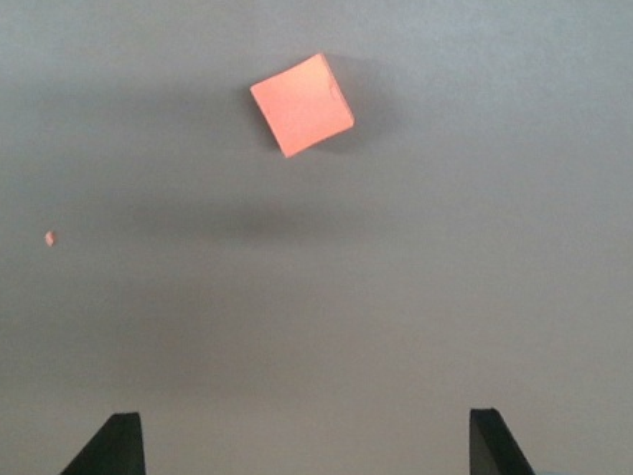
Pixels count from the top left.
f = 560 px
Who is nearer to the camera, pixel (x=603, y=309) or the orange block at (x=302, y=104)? orange block at (x=302, y=104)
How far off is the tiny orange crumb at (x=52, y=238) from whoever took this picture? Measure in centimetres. 55.5
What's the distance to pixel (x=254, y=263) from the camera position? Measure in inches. 21.3
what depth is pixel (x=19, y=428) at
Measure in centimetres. 62.9
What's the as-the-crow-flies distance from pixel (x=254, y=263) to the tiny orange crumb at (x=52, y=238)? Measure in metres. 0.201
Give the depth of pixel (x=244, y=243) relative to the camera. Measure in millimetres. 536
